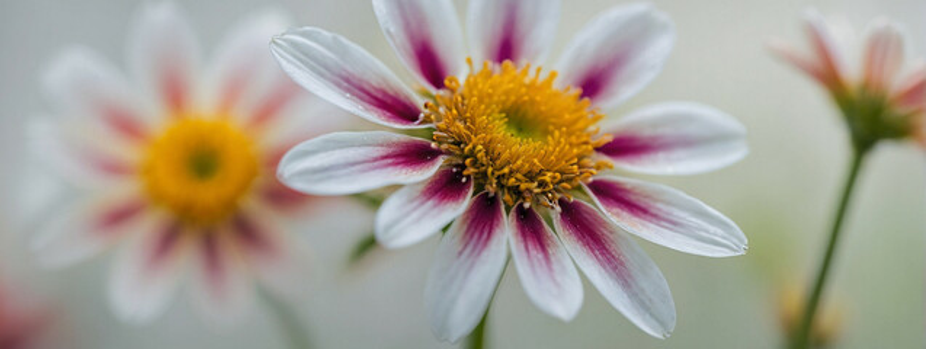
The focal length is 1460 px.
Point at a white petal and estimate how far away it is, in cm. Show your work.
Location: (358, 162)
Opposite edges: (278, 170), (444, 156)
Apparent size = sqrt((444 - 278)^2 + (170 - 156)^2) = 167 px
Actual size ≈ 1.5 cm
Depth = focal length * actual size / apparent size = 1460 * 1.5 / 167 = 13.1 cm
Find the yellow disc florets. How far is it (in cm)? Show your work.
Location: (518, 133)
Opposite edges: (429, 102), (609, 166)
Apparent size = sqrt((609 - 429)^2 + (166 - 102)^2) = 191 px
Actual size ≈ 1.9 cm
Depth = focal length * actual size / apparent size = 1460 * 1.9 / 191 = 14.5 cm
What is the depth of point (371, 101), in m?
0.139
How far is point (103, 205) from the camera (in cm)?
18.3
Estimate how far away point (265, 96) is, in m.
0.184
